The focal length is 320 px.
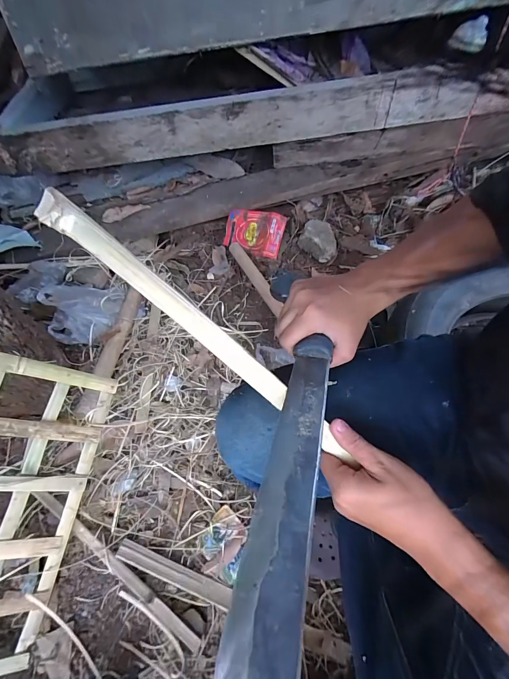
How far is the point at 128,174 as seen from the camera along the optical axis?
103.9 cm

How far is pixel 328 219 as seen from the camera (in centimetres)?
108.5

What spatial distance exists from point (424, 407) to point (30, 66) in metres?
1.099

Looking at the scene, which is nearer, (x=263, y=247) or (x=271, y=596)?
(x=271, y=596)

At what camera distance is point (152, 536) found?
0.662 m

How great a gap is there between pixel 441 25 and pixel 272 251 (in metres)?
0.768

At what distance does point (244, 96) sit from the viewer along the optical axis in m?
0.784

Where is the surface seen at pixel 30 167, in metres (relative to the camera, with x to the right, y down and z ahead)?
(-0.611, -0.469, 0.875)

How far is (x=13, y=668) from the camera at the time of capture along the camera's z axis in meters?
0.552

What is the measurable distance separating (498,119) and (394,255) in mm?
983

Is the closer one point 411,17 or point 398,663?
point 398,663

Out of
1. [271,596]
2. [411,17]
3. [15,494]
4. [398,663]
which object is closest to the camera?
[271,596]

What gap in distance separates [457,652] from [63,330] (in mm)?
956

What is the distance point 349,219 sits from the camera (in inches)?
43.05

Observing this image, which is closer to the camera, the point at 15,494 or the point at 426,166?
the point at 15,494

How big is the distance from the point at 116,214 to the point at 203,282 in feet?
1.123

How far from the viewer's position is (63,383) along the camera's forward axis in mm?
643

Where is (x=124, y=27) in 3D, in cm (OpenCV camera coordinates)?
(-36.5, -87.1, 89.7)

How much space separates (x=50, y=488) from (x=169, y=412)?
0.888 ft

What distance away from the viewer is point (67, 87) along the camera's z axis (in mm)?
1164

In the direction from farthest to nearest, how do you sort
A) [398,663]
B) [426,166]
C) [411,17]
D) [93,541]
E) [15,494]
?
1. [426,166]
2. [411,17]
3. [93,541]
4. [15,494]
5. [398,663]

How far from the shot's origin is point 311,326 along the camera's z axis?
31.0 cm

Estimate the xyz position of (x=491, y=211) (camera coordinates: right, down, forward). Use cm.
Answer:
(23.6, -12.8, 32.0)
